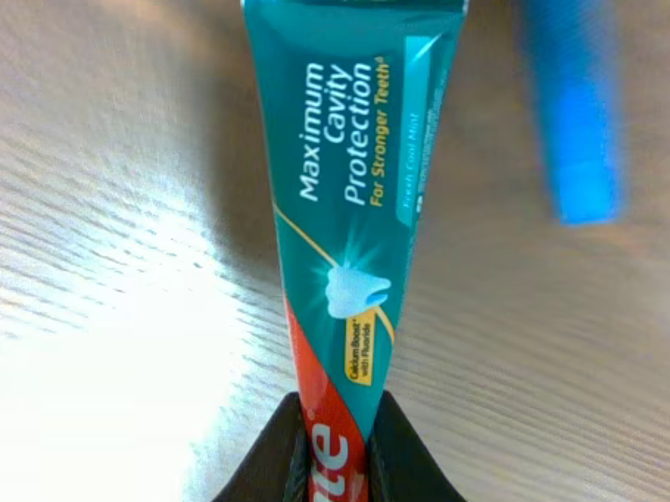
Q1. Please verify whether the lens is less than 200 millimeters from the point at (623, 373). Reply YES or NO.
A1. YES

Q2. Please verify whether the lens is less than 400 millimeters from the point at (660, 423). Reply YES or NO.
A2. YES

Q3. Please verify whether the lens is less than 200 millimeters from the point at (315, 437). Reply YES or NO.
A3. YES

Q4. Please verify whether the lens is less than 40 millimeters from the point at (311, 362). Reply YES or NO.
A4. NO

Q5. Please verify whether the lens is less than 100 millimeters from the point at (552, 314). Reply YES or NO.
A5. NO

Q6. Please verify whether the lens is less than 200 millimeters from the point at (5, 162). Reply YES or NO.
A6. YES

